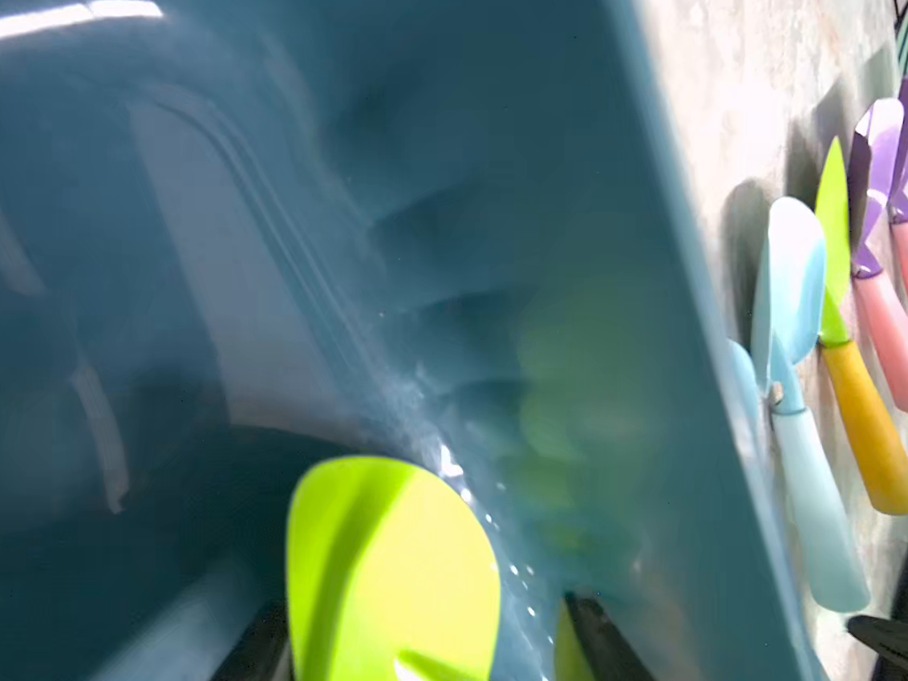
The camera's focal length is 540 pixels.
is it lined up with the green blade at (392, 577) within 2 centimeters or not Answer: yes
